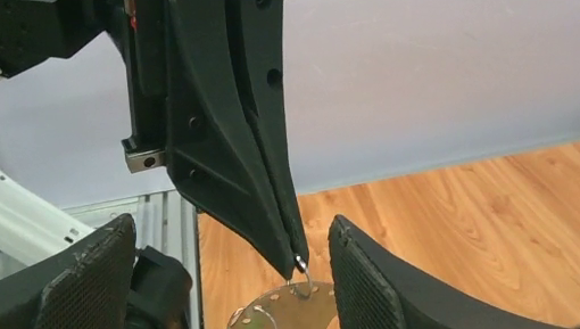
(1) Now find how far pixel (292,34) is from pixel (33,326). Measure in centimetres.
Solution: approximately 65.1 cm
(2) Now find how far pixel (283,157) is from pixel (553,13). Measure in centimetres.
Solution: approximately 70.0 cm
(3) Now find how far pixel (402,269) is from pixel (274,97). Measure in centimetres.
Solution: approximately 12.4 cm
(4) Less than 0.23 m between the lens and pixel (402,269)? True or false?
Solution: true
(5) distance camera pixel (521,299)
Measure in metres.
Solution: approximately 0.591 m
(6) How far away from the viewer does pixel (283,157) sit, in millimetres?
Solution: approximately 210 mm
